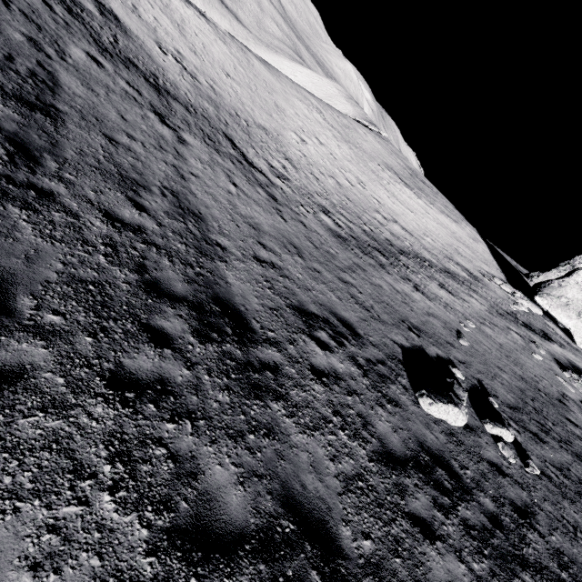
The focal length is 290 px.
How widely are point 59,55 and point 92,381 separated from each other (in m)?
13.0

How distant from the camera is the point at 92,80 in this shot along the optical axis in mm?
10812

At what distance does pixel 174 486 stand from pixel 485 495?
7240 mm

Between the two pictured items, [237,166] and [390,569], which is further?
[237,166]

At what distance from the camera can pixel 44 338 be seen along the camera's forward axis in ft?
13.2

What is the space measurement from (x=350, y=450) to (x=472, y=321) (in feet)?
47.5

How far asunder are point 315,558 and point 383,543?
1408mm

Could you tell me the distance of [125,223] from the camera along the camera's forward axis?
6742mm

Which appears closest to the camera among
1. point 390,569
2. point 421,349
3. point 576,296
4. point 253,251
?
point 390,569

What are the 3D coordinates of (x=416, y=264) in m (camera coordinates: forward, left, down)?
(19.44, -8.35, -1.79)

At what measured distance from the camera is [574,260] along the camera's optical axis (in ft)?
112

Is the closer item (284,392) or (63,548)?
(63,548)

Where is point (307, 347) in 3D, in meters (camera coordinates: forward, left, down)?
(7.38, -0.43, 1.44)

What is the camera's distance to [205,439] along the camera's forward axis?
4309 mm

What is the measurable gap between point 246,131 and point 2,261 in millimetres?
17897

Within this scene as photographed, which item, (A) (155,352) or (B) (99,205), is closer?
(A) (155,352)

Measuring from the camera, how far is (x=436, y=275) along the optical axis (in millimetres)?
19844

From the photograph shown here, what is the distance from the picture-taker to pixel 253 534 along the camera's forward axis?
149 inches

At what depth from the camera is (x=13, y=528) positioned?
272 centimetres

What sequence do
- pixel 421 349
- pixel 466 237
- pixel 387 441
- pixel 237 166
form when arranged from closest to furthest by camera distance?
pixel 387 441, pixel 421 349, pixel 237 166, pixel 466 237

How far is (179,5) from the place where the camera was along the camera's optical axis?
23.9 m

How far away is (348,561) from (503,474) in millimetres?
6199

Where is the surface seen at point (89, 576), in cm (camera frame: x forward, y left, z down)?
(278, 192, 273)
